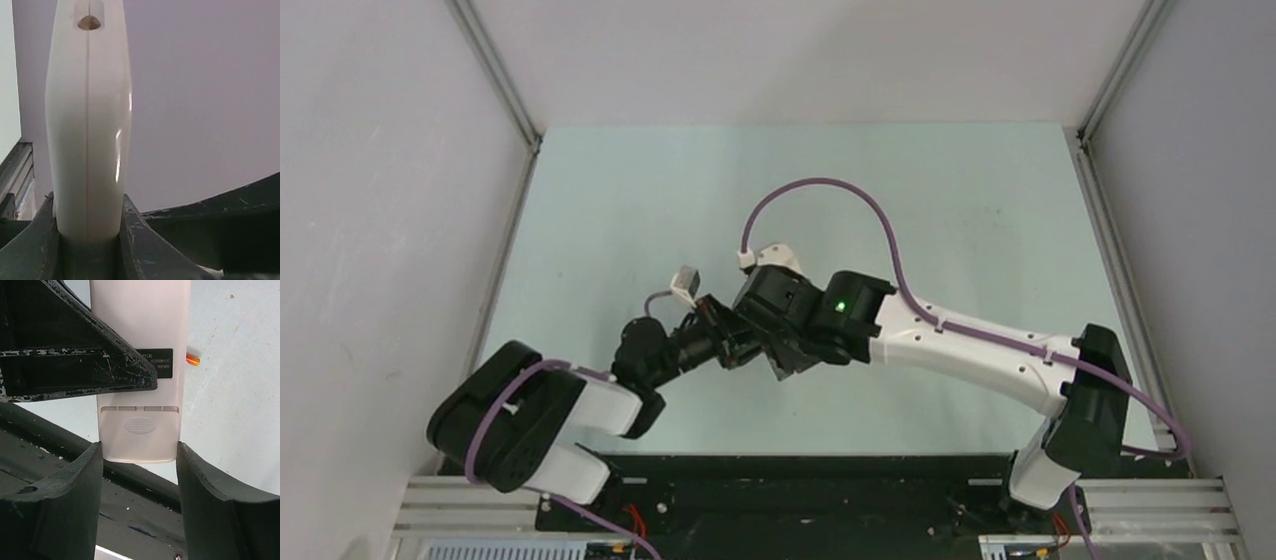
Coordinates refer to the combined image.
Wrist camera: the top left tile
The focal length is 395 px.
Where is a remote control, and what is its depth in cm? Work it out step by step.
Position in the image: (89, 117)
Opposite edges: (50, 159), (126, 159)
Span in pixels = 126 − 50 = 76 px
Actual span ≈ 1.6 cm
Distance = focal length × actual span / span in pixels = 395 × 1.6 / 76 = 8.3 cm
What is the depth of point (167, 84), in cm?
75.6
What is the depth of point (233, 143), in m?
0.79
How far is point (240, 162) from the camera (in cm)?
80.0
